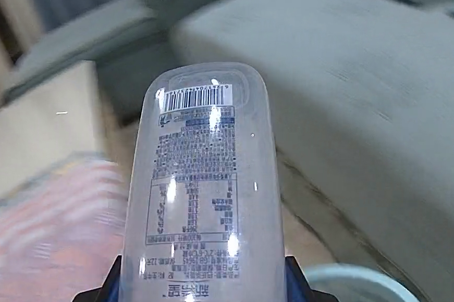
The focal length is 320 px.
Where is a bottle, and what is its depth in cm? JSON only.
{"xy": [201, 282], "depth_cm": 8.7}
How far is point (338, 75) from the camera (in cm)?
41.7
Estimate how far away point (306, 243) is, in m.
0.715
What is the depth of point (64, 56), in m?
1.056
